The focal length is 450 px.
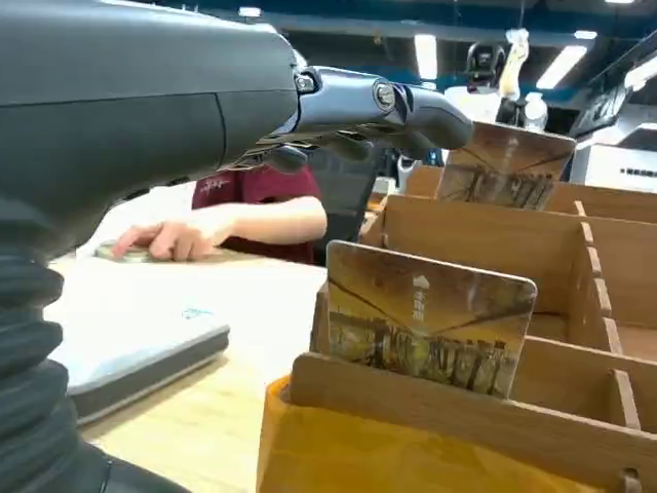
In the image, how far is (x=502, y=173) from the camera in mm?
227

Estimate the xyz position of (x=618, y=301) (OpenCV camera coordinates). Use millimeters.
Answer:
(162, 31, 239)

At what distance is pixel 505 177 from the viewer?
0.751 ft

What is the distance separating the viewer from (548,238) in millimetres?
234

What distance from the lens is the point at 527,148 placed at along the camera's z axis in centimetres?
21.7

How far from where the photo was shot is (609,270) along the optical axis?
23.5cm

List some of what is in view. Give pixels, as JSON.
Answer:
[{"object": "card", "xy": [427, 318]}]

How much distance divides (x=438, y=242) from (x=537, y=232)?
0.053 meters

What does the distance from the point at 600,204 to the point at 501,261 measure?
3.02 inches

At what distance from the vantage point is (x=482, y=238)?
243 millimetres

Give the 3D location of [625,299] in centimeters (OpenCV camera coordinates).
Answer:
(16.6, 3.0, 23.8)

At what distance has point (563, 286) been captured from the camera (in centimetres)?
23.9

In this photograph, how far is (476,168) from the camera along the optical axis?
0.228m
